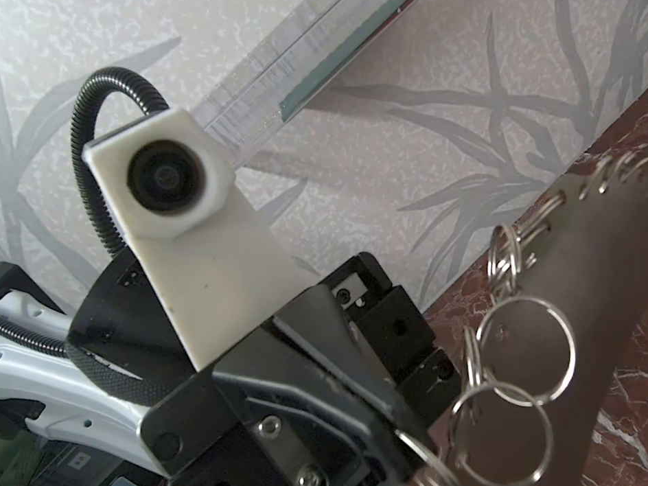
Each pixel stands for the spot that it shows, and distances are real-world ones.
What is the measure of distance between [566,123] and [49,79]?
723 mm

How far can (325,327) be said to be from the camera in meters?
0.14

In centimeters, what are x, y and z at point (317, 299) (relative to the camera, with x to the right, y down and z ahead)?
(-0.1, 1.8, 16.1)

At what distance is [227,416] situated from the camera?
15.8 centimetres

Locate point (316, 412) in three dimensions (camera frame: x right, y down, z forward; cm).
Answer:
(-0.1, 4.0, 11.8)

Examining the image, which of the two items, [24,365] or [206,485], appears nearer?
[206,485]

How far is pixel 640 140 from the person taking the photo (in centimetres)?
55.5

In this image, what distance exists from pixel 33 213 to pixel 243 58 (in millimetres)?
334

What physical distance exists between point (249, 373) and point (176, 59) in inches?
23.14

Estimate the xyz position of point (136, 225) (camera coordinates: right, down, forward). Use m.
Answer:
(-0.055, -0.005, 0.158)

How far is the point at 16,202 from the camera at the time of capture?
0.70m

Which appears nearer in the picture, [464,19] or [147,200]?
[147,200]

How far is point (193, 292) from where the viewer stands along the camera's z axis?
172 millimetres

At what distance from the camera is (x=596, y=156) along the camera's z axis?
0.61 metres

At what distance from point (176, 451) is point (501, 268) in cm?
11.3

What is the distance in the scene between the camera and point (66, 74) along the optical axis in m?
0.65

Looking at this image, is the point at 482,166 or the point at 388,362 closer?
the point at 388,362

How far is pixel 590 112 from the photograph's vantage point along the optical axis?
700mm

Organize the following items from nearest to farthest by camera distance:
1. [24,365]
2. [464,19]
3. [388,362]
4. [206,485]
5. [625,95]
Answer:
[206,485], [388,362], [24,365], [464,19], [625,95]

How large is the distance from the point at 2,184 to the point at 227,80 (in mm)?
309

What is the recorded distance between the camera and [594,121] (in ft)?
2.31

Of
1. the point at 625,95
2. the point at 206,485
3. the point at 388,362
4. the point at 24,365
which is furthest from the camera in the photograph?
the point at 625,95

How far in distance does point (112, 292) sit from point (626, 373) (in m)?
0.41
